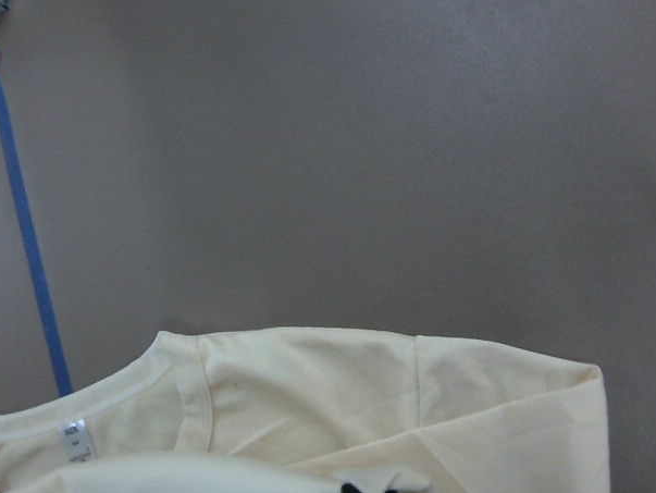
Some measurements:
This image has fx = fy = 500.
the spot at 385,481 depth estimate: 21 cm
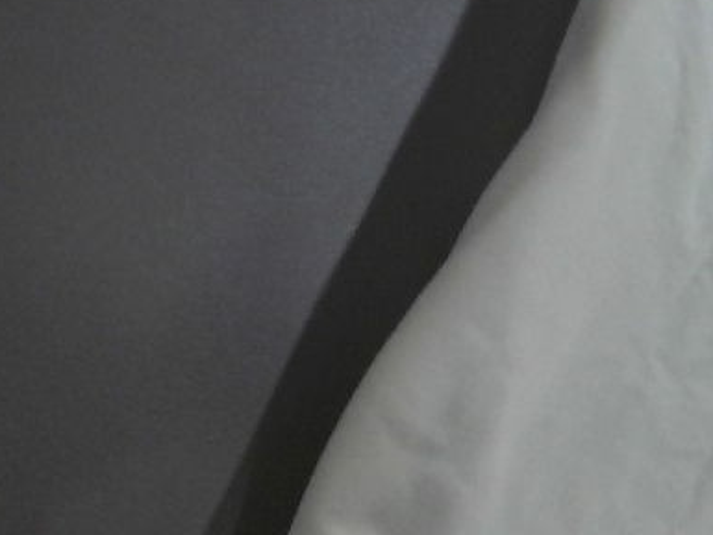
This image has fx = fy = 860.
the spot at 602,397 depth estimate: 18 cm
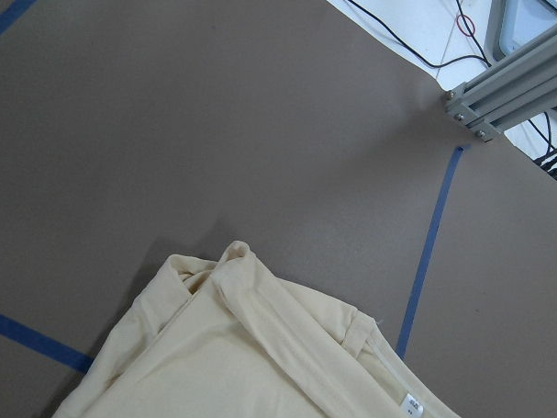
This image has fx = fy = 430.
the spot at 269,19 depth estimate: 41 cm
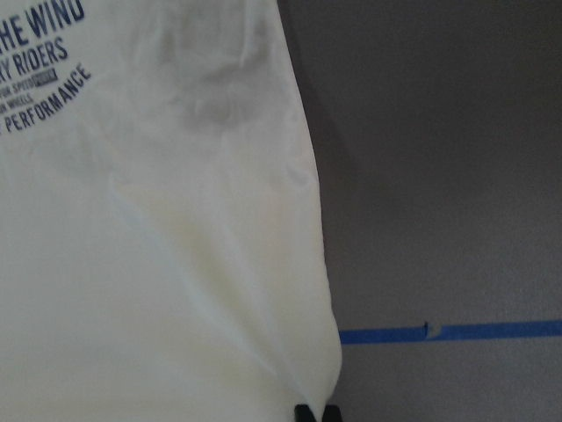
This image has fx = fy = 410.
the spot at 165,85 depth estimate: 24 cm
